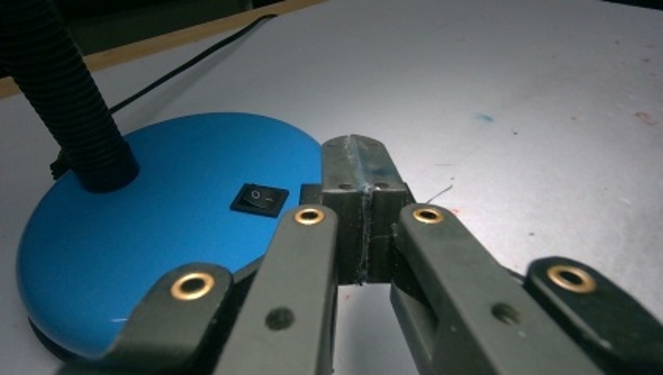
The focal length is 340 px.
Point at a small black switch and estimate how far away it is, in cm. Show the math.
Pixel: (258, 199)
Edges: (237, 196), (283, 204)
Apparent size = √((283 − 237)² + (204 − 196)²) = 47 px
Actual size ≈ 2.0 cm
Depth = focal length × actual size ÷ apparent size = 340 × 2.0 ÷ 47 = 14.5 cm
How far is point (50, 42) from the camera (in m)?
0.114
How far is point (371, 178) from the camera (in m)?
0.086
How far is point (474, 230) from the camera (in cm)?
16.3
